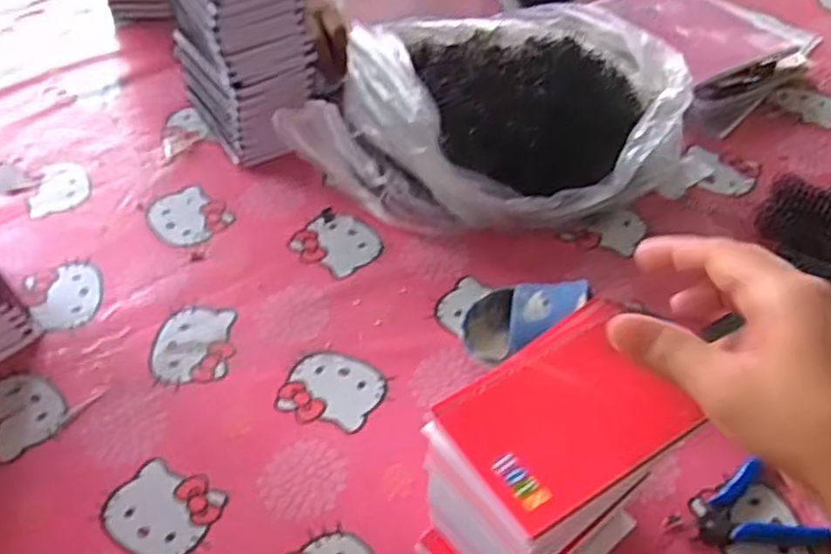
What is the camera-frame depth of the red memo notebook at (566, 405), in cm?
35.5
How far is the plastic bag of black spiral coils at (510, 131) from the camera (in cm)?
69.3
